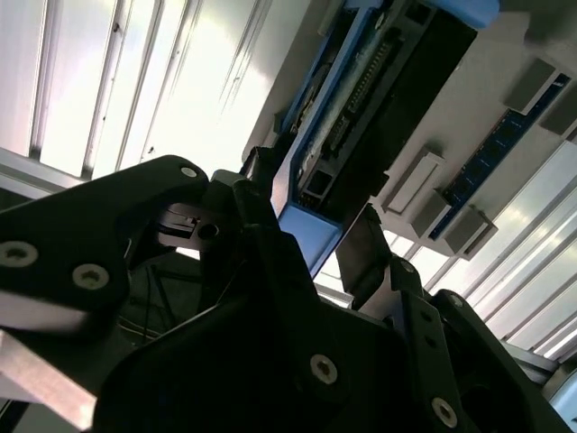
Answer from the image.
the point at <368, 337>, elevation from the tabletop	20 cm
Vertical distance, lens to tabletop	26 cm
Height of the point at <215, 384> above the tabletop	22 cm
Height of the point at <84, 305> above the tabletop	22 cm
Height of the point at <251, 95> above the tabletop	0 cm
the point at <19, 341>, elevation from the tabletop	22 cm
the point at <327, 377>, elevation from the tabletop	22 cm
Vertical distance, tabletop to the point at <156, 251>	18 cm
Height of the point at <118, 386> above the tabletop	23 cm
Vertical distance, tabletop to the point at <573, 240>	0 cm
